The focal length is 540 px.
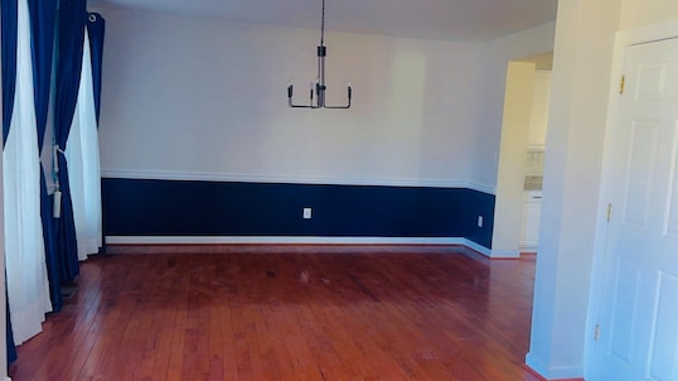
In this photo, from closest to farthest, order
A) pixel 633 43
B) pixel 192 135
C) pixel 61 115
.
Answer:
pixel 633 43, pixel 61 115, pixel 192 135

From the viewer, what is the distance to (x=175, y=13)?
5.66 m

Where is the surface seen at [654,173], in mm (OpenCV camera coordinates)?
(1633, -88, 2734)

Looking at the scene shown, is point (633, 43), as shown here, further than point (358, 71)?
No

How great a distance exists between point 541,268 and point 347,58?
3844 mm

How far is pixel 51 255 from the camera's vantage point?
12.5 feet

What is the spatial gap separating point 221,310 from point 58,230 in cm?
152

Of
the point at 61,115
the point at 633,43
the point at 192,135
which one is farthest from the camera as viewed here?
the point at 192,135

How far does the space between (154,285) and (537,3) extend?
13.1ft

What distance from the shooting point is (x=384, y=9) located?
196 inches

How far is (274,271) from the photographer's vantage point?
17.2 feet

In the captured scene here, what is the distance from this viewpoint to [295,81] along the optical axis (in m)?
6.19

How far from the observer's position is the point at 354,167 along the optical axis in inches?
255

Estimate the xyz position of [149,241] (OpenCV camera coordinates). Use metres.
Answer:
(-2.12, 0.57, 6.05)

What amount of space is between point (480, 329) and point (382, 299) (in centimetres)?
92

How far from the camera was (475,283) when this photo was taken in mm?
5182

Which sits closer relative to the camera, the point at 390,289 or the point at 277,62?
the point at 390,289

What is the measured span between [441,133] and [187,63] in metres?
3.10

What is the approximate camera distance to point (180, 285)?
184 inches

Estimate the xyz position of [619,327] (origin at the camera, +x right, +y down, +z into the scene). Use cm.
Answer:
(157, 77, 296)

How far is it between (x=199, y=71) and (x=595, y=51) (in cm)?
423

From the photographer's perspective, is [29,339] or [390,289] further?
[390,289]

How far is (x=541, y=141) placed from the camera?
21.4ft
